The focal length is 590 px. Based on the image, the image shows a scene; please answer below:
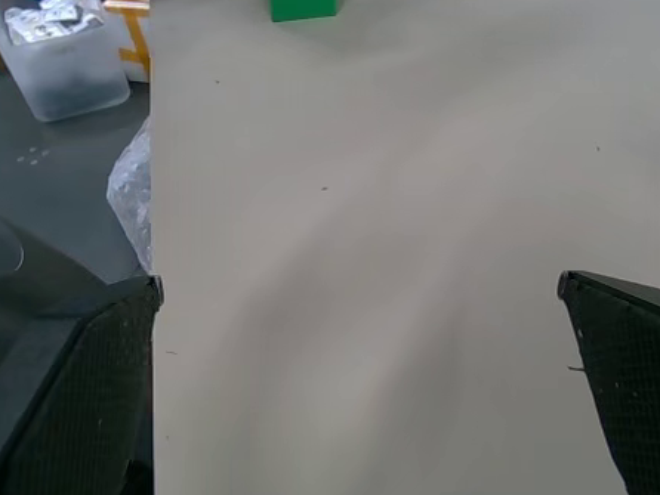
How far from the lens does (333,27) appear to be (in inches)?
11.22

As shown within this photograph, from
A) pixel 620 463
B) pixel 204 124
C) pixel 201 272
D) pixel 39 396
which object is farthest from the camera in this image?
pixel 204 124

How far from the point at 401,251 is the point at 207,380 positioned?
0.225ft

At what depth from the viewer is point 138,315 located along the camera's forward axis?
9.1cm

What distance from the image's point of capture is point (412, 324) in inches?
6.34

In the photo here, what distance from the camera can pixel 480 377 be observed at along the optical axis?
147 millimetres

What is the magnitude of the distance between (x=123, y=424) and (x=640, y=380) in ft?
0.233

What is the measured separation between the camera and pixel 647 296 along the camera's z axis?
0.266 ft

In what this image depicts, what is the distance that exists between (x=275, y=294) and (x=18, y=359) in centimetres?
10.6

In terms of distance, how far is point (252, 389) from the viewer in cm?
15.1

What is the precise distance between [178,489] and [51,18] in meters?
1.314

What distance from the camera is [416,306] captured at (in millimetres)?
165

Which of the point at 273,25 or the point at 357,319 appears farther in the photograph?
the point at 273,25

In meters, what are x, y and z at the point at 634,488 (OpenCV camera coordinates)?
(0.042, 0.033, 0.079)

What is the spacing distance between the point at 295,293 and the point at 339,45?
0.148m

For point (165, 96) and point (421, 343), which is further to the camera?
point (165, 96)

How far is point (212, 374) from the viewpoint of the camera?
155 millimetres

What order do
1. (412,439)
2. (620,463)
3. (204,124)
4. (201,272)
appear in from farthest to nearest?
1. (204,124)
2. (201,272)
3. (412,439)
4. (620,463)

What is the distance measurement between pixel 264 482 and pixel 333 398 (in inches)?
1.04

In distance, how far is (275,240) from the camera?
0.187 metres

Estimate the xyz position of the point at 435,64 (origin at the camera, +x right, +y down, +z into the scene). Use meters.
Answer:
(0.046, -0.080, 0.254)

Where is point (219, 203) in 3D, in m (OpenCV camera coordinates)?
(-0.038, -0.015, 0.202)
